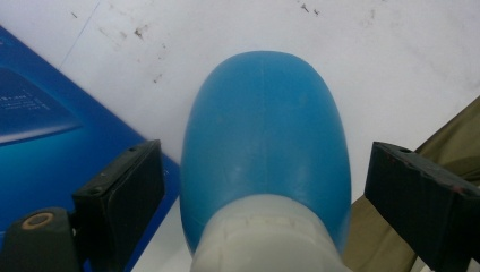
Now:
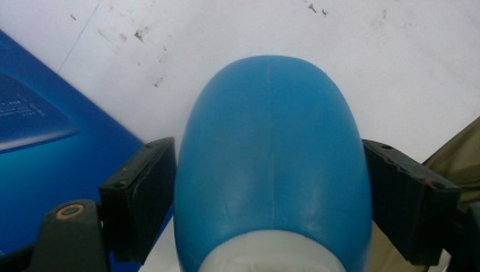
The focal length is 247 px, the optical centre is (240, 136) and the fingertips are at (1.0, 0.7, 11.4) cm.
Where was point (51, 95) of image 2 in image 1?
[54, 91]
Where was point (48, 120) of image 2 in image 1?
[52, 114]
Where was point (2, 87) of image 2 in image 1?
[8, 82]
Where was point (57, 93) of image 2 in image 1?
[59, 88]
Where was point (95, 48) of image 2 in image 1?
[96, 45]
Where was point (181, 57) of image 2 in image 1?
[180, 54]
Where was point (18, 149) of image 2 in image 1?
[23, 141]
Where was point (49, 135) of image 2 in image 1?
[53, 128]
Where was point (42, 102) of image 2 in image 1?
[46, 97]
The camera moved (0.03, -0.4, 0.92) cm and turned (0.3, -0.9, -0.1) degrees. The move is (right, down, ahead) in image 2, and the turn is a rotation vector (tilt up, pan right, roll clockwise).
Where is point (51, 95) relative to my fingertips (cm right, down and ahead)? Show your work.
In image 1: (54, 91)
Lens distortion: small
Corrected for the turn = (54, 91) rotated by (-0.3, 0.9, 0.1) degrees = (60, 93)
Parallax in x = 60 - 51 = 9 px, too small to triangulate
Estimated depth ≈ 18.5 cm
Right of the camera = (x - centre x) * depth / focal length = (51 - 240) * 18.5 / 247 = -14.2 cm
Down from the camera = (y - centre y) * depth / focal length = (95 - 136) * 18.5 / 247 = -3.1 cm
Offset = (right, down, depth) - fingertips = (-14.2, -3.1, 18.5) - (1.0, 0.7, 11.4) = (-15.2, -3.8, 7.1) cm
Between the fingers? no
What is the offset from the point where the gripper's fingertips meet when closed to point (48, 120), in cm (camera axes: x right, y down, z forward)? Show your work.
In image 1: (52, 114)
Lens distortion: small
Corrected for the turn = (52, 114) rotated by (-0.3, 0.9, 0.1) degrees = (58, 115)
Parallax in x = 58 - 48 = 10 px
Pixels from centre = 58 - 240 = -182 px
Depth = (focal length * move right - pixels from centre * move ahead) / parallax = (247 * 0.03 - (-182) * 0.92) / 10 = (7.41 - (-167.44)) / 10 = 174.85 / 10 = 17.5 cm
Right of the camera ≈ -13.8 cm
Down from the camera ≈ -1.1 cm
Offset = (right, down, depth) - fingertips = (-13.8, -1.1, 17.5) - (1.0, 0.7, 11.4) = (-14.8, -1.8, 6.1) cm
Between the fingers? no
